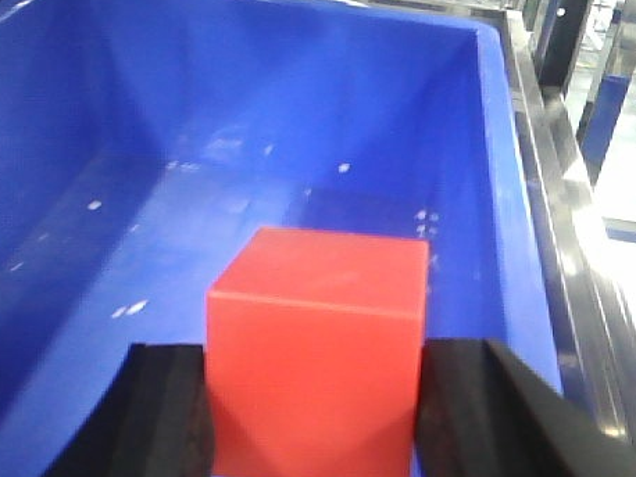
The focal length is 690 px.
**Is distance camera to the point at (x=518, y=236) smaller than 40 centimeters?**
Yes

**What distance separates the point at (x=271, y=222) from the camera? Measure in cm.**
Roughly 58 centimeters from the viewpoint.

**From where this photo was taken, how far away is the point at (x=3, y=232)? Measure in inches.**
I'd say 20 inches.

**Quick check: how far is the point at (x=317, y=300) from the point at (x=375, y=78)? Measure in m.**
I get 0.47 meters.

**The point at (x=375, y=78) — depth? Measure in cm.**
56 centimeters from the camera.

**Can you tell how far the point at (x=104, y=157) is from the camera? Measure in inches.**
The point at (x=104, y=157) sits about 25 inches away.

